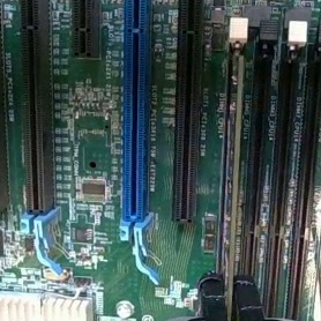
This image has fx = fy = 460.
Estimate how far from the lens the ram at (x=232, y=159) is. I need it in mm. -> Approximately 182mm
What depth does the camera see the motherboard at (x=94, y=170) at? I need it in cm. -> Approximately 19cm
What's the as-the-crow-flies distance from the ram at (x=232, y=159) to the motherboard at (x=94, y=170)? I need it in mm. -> Approximately 58mm
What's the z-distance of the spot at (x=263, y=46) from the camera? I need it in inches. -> Approximately 6in
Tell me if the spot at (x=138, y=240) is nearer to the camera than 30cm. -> Yes
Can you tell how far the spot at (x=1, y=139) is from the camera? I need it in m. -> Approximately 0.19m
